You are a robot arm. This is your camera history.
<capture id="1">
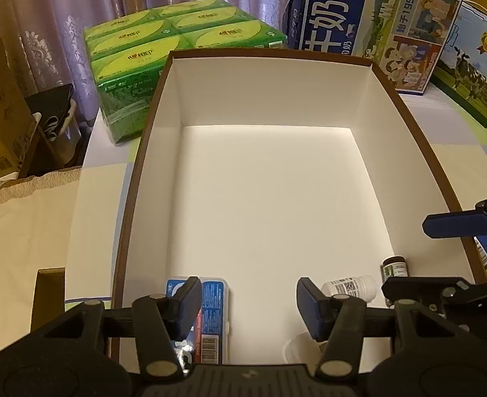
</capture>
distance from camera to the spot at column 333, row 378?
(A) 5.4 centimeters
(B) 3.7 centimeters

(A) 5.4 centimeters

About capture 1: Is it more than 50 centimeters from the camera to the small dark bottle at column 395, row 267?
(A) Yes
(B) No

(B) No

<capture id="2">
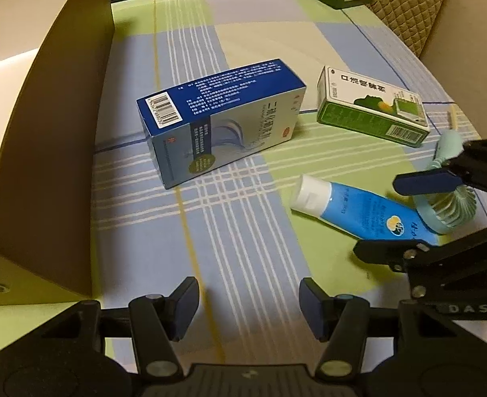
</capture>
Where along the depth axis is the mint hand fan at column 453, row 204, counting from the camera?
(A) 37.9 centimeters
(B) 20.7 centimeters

(B) 20.7 centimeters

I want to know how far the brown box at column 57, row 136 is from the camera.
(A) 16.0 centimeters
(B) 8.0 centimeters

(A) 16.0 centimeters

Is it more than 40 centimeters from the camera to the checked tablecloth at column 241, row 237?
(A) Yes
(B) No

(B) No

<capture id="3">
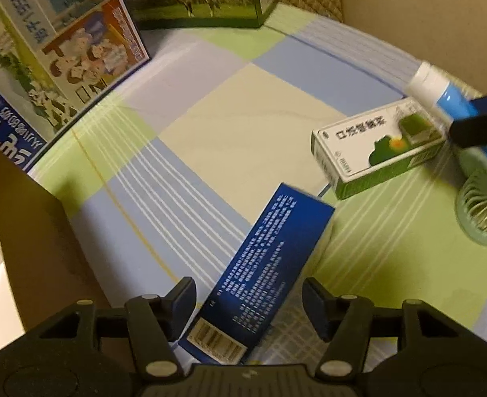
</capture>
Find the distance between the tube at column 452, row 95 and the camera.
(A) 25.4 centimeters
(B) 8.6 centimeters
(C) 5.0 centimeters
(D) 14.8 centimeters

(D) 14.8 centimeters

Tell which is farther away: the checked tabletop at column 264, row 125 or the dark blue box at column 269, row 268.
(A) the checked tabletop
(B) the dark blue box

(A) the checked tabletop

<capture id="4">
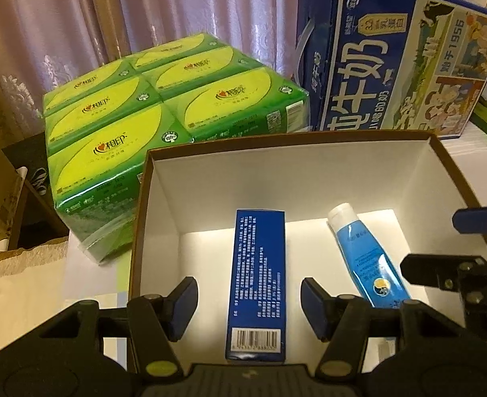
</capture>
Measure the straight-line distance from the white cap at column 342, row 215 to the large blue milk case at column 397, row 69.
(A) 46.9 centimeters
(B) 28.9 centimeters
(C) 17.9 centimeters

(C) 17.9 centimeters

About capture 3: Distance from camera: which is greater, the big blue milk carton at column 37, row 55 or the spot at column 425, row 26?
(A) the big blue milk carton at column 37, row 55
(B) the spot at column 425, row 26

(B) the spot at column 425, row 26

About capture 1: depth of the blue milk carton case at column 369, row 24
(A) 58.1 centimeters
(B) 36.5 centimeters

(B) 36.5 centimeters

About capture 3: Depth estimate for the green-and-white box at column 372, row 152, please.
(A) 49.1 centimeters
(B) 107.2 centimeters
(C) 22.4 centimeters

(C) 22.4 centimeters

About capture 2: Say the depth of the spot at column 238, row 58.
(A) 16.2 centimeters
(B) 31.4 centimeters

(B) 31.4 centimeters

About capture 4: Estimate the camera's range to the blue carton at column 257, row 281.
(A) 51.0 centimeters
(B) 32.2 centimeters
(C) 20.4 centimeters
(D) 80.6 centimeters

(C) 20.4 centimeters

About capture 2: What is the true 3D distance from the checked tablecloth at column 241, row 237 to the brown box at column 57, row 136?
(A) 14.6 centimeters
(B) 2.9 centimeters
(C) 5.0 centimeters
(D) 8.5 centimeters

(A) 14.6 centimeters

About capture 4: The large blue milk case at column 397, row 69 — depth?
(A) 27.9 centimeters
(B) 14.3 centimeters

(A) 27.9 centimeters

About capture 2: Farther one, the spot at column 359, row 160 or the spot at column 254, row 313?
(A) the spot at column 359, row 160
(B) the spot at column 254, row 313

(A) the spot at column 359, row 160

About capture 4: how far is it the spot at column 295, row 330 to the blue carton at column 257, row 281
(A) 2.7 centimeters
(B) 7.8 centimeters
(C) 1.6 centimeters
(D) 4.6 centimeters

(B) 7.8 centimeters

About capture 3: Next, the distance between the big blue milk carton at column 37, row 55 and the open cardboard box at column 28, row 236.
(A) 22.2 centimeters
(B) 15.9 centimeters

(A) 22.2 centimeters

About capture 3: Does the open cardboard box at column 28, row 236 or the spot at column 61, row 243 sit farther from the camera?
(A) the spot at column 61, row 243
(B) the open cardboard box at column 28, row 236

(A) the spot at column 61, row 243

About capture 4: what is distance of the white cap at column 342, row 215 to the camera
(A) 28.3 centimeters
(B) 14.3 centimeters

(A) 28.3 centimeters

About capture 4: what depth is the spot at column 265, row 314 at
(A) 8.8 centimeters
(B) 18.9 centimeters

(B) 18.9 centimeters

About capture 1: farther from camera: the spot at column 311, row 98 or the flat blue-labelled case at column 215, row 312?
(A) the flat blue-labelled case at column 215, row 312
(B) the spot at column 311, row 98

(B) the spot at column 311, row 98

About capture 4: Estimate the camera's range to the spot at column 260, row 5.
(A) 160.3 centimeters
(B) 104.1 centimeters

(B) 104.1 centimeters

